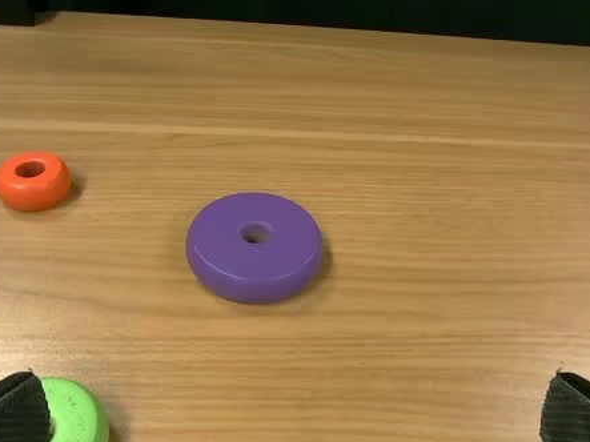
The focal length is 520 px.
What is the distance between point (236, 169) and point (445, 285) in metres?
0.164

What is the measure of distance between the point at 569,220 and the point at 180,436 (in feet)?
0.968

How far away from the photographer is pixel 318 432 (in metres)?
0.230

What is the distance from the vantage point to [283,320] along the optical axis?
27.4 centimetres

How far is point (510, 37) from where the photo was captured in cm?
70.0

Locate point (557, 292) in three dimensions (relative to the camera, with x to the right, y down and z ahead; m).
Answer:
(0.157, 0.043, 0.308)

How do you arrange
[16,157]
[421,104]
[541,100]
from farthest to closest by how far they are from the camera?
[541,100], [421,104], [16,157]

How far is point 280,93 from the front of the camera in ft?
1.510

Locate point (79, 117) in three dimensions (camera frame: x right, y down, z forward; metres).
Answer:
(-0.169, -0.081, 0.402)

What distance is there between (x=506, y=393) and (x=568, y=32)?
619 millimetres

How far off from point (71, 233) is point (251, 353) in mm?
135

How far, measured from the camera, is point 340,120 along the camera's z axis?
0.435 metres

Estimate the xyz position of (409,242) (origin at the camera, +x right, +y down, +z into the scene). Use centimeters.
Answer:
(7.2, 1.4, 32.9)

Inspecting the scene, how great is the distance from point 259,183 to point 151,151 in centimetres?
8.6

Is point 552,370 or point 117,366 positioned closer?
point 117,366

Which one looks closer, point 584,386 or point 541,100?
point 584,386

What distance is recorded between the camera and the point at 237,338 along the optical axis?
0.263 meters

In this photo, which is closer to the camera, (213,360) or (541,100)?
(213,360)

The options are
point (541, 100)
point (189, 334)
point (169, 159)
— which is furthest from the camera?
point (541, 100)

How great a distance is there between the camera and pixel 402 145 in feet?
1.359

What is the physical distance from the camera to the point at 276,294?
27.4 centimetres

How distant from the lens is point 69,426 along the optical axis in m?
0.200

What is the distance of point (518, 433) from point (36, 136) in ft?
1.190
